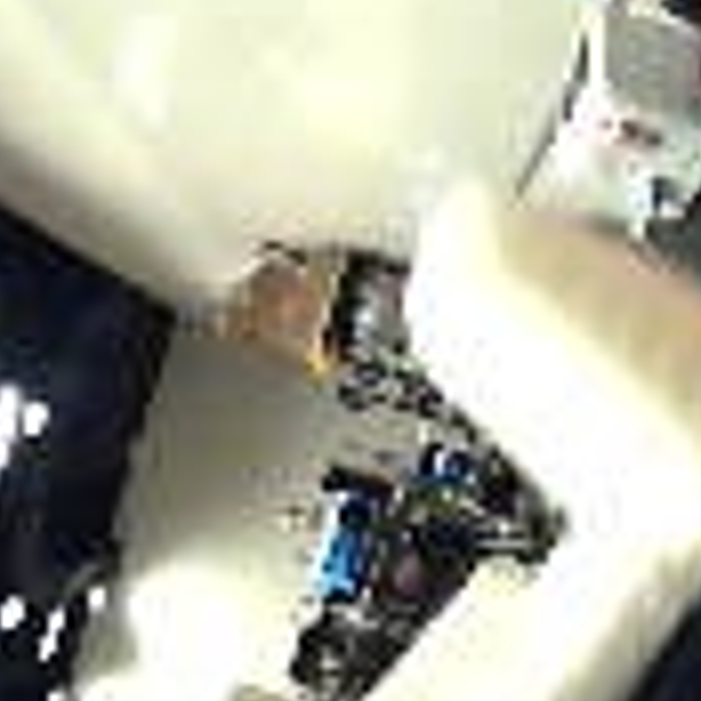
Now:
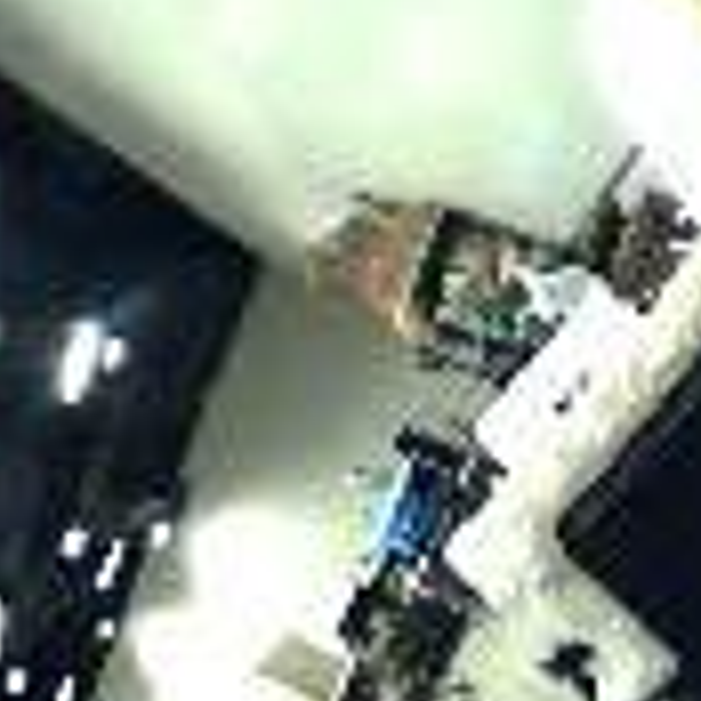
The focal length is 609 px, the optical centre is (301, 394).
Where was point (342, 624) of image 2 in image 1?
[292, 666]
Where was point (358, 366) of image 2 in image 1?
[280, 410]
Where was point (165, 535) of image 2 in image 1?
[101, 599]
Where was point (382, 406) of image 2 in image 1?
[307, 447]
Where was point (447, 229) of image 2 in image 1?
[354, 271]
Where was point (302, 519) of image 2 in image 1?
[238, 569]
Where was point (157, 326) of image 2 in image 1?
[77, 387]
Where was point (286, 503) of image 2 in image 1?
[221, 554]
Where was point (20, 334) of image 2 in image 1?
out of view
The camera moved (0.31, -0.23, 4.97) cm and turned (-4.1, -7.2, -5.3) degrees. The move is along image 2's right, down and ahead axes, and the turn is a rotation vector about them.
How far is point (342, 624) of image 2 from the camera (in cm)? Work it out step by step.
In image 1: (292, 666)
Lens distortion: too large to triangulate
Depth ≈ 606.4 cm
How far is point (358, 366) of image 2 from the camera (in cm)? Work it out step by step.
In image 1: (280, 410)
Lens distortion: small
With the camera's turn undone = (280, 410) rotated by (4.1, 7.2, 5.3) degrees = (357, 368)
Shift in y = 368 − 366 = 2 px, too small to triangulate
Depth ≈ 666.8 cm
